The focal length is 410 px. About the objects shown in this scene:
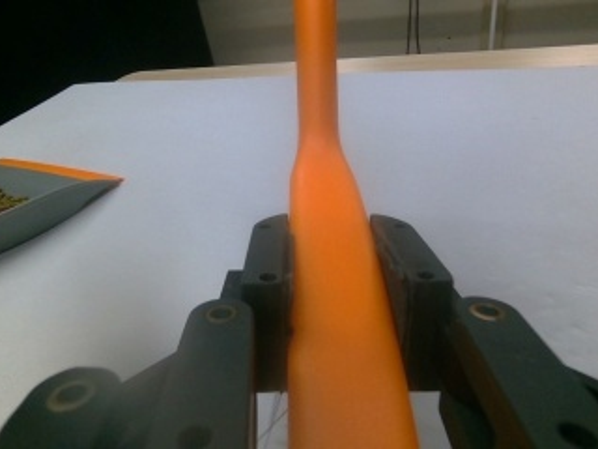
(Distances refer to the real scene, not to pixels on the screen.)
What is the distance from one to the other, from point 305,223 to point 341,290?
0.100 feet

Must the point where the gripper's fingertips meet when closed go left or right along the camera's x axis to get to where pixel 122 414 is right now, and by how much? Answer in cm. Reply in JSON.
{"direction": "left", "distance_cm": 3.2}

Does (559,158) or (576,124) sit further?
(576,124)

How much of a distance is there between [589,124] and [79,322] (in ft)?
0.983

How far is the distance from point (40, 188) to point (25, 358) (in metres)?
0.172

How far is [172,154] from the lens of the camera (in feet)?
1.052

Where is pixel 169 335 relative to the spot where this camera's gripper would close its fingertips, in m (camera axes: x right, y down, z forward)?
(-0.064, 0.042, 0.064)

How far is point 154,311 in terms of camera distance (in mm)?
191

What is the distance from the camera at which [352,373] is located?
0.241 ft

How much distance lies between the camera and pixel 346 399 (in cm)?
7.0

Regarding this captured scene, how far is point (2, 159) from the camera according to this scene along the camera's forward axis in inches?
14.56

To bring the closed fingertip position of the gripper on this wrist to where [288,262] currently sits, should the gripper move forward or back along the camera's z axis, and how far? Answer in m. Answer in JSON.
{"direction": "back", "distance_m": 0.020}

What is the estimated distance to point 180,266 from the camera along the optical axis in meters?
0.212

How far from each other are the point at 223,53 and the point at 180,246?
58.66 inches

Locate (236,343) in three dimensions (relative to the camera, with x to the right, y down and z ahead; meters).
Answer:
(-0.010, 0.018, 0.063)

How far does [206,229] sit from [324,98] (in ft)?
0.352

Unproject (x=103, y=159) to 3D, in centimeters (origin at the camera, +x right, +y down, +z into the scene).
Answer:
(-16.5, -5.4, 33.9)

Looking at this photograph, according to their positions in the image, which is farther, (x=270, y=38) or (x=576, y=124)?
(x=270, y=38)

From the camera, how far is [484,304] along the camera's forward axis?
2.86 inches

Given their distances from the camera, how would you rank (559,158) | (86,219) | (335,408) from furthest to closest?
(86,219), (559,158), (335,408)

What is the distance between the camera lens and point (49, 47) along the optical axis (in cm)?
89.8

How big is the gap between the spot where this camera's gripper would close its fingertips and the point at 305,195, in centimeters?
2.5

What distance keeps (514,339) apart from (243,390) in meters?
0.042

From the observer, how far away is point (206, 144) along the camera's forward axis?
32.2 centimetres

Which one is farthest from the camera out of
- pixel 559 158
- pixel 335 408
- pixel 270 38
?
pixel 270 38

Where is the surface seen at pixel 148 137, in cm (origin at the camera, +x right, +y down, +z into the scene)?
(-13.4, -7.7, 35.8)
